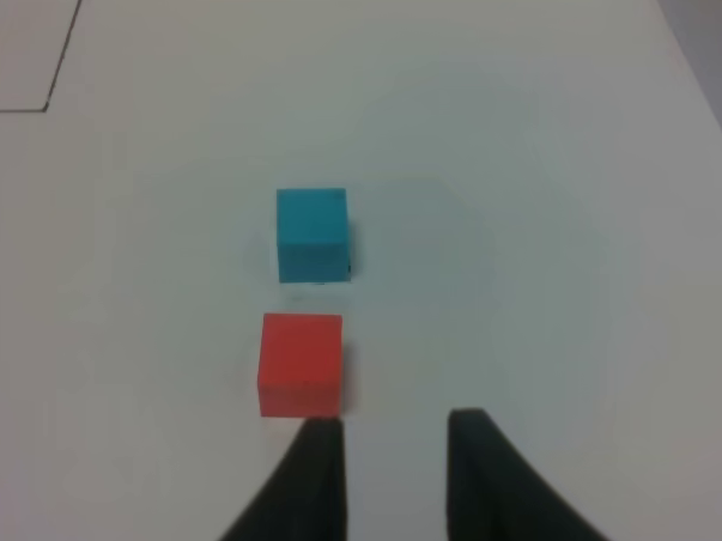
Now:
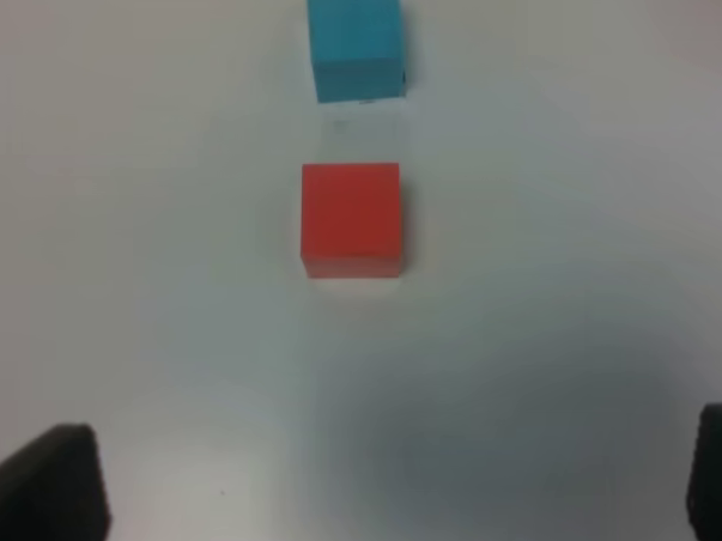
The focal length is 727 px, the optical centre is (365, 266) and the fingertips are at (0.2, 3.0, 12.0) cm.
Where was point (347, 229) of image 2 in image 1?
[297, 362]
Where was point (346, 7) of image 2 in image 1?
[307, 210]
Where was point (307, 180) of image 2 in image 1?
[267, 325]
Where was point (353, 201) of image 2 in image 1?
[304, 341]
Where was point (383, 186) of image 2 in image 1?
[328, 330]
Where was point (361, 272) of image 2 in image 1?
[306, 408]
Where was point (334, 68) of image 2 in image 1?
[295, 251]
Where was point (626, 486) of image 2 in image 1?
out of view
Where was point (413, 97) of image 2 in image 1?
[356, 282]
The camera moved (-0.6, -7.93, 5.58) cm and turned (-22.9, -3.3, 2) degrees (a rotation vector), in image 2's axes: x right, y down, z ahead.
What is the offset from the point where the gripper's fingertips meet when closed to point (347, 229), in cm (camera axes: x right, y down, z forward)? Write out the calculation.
Match in image 1: (297, 362)
Lens distortion: small
Without the rotation = (297, 362) rotated by (22.9, 3.3, -2) degrees = (337, 68)
Disparity in y = 68 - 229 = -161 px
Pixels from centre = 68 - 266 = -198 px
Depth = (focal length * move down - pixels from centre * move ahead) / disparity = (727 * (-7.93) - (-198) * 5.58) / (-161) = (-5765.11 - (-1104.84)) / (-161) = -4660.27 / (-161) = 28.9 cm
Right of the camera = (x - centre x) * depth / focal length = (347 - 365) * 28.9 / 727 = -0.7 cm
Down from the camera = (y - centre y) * depth / focal length = (229 - 266) * 28.9 / 727 = -1.5 cm
From the fingertips = (right, down, depth) - fingertips = (-0.7, -1.5, 28.9) - (0.2, 3.0, 12.0) = (-0.9, -4.5, 16.9) cm
Would closing now pinch that exact spot? no
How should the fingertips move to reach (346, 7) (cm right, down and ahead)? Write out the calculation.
Match in image 1: (307, 210)
Lens distortion: small
Without the rotation = (307, 210) rotated by (22.9, 3.3, -2) degrees = (337, -107)
Disparity in y = -107 - 7 = -114 px
Pixels from centre = -107 - 266 = -373 px
Depth = (focal length * move down - pixels from centre * move ahead) / disparity = (727 * (-7.93) - (-373) * 5.58) / (-114) = (-5765.11 - (-2081.34)) / (-114) = -3683.77 / (-114) = 32.3 cm
Right of the camera = (x - centre x) * depth / focal length = (346 - 365) * 32.3 / 727 = -0.8 cm
Down from the camera = (y - centre y) * depth / focal length = (7 - 266) * 32.3 / 727 = -11.5 cm
From the fingertips = (right, down, depth) - fingertips = (-0.8, -11.5, 32.3) - (0.2, 3.0, 12.0) = (-1.0, -14.5, 20.3) cm
Would closing now pinch that exact spot? no
